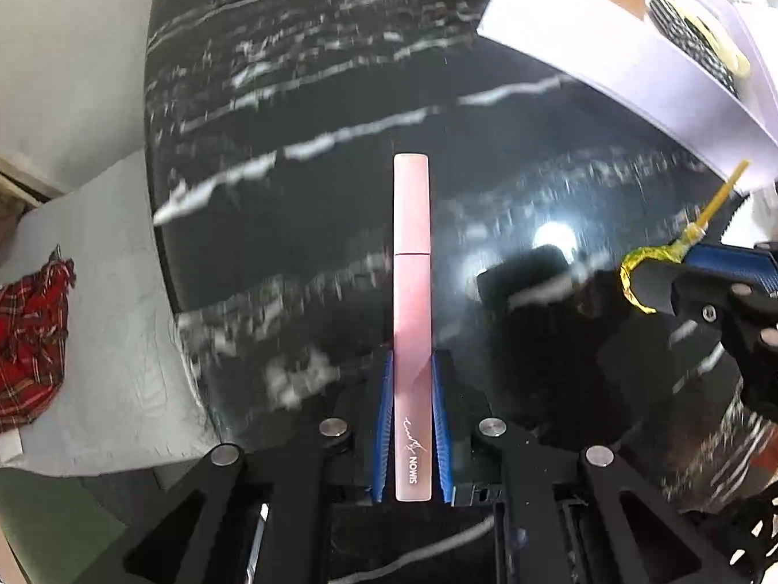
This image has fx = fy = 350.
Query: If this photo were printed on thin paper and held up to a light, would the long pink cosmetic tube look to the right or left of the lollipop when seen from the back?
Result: right
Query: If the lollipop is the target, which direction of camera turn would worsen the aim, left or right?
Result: left
